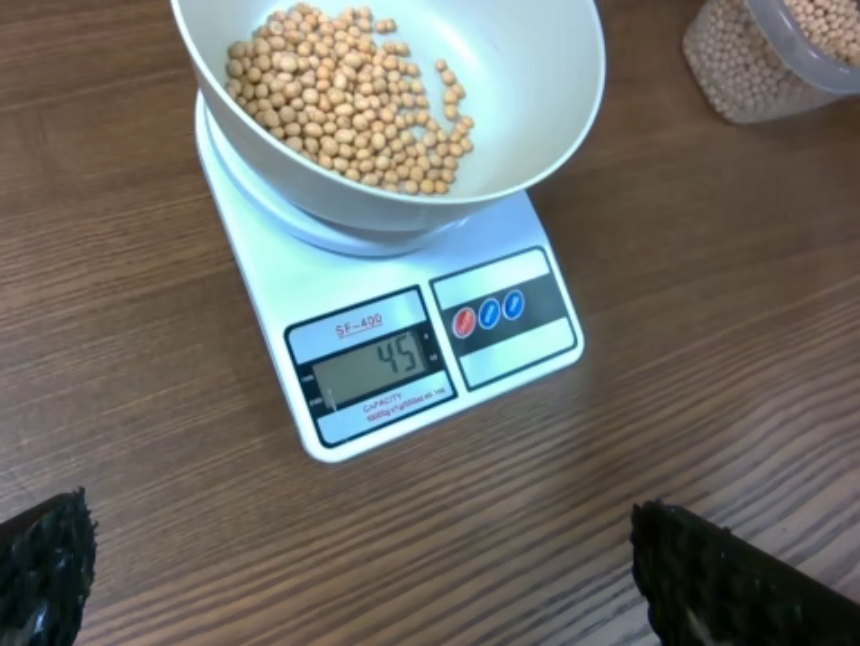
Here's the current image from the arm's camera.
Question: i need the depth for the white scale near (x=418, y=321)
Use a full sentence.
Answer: From the lens, the white scale near (x=418, y=321) is about 267 mm away.

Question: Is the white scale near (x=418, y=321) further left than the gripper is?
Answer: no

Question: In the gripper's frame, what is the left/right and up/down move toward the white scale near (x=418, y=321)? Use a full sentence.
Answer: Aligning the claw with the white scale near (x=418, y=321) in the end effector's frame takes 19 mm right and 44 mm down.

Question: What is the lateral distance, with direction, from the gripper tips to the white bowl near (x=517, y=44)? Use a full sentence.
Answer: With respect to the gripper tips, the lateral displacement of the white bowl near (x=517, y=44) is 64 mm right.

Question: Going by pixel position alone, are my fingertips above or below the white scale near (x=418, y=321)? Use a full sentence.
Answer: The fingertips appear below the white scale near (x=418, y=321) in the shot.

